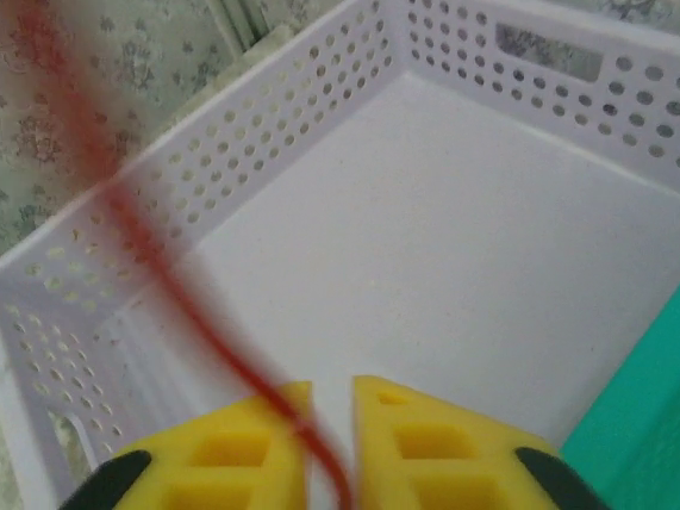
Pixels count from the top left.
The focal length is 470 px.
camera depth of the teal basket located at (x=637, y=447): 4.5 in
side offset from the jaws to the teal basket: right 3.0 in
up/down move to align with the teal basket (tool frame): down 1.1 in
